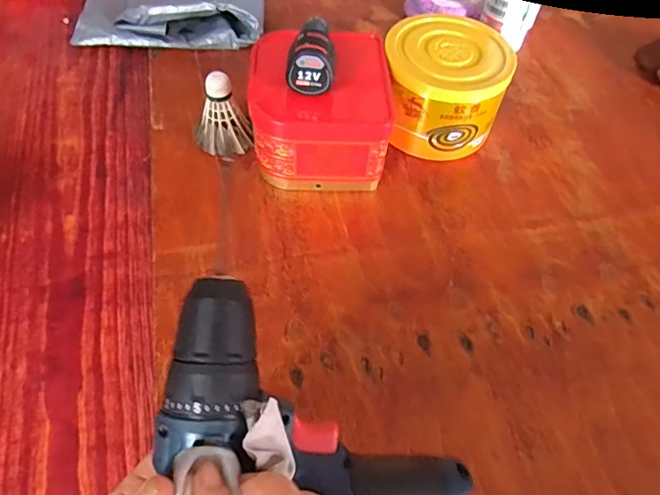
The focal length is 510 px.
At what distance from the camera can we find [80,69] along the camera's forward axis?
644 millimetres

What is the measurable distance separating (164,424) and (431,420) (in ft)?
0.781

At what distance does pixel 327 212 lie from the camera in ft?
1.739

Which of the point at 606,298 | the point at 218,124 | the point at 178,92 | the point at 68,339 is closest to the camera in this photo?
the point at 68,339

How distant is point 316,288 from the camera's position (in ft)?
1.566

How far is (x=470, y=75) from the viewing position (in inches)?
20.95

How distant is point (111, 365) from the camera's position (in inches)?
16.81

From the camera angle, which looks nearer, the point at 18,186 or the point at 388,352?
the point at 388,352

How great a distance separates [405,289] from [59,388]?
0.307 metres

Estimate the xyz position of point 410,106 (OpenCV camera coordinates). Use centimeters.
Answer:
(8.4, -14.7, 53.2)

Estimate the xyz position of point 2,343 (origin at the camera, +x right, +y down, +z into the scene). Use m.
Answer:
(-0.277, 0.081, 0.430)

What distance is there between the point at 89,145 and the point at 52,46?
0.198m

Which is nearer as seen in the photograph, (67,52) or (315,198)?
(315,198)

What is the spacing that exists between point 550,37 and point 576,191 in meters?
0.302

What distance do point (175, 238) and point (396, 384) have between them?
0.823 feet

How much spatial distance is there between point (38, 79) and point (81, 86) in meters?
0.054

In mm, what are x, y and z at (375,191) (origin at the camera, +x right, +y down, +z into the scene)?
(50, -60, 549)

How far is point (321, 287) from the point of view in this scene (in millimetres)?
478

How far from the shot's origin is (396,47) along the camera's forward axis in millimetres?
542

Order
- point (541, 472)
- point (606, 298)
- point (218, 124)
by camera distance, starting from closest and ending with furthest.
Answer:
1. point (541, 472)
2. point (606, 298)
3. point (218, 124)

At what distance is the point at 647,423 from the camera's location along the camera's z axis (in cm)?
42.3

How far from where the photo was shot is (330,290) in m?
0.476

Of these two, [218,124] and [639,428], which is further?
[218,124]
